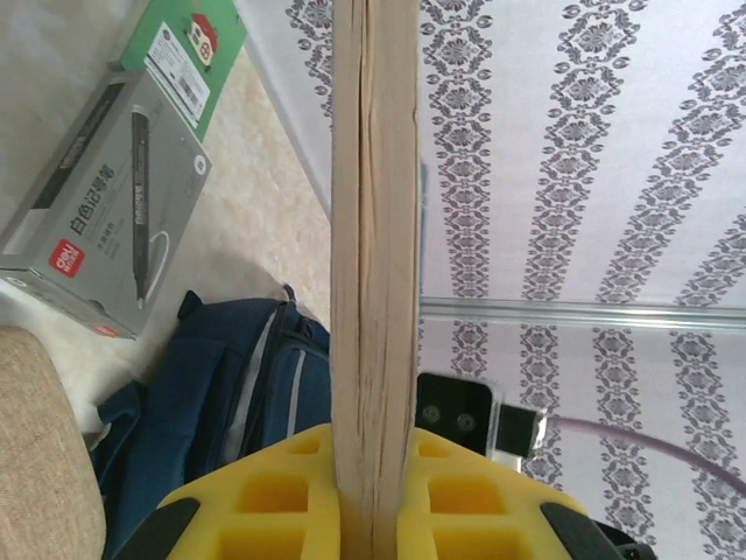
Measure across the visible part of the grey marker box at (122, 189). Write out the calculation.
Actual size ≈ 14.6 cm
Edges: (57, 308), (170, 105)
Size in the image = √((170 − 57)² + (308 − 105)²) = 232 px
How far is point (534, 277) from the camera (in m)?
0.84
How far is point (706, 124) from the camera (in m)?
0.50
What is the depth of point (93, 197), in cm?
24.6
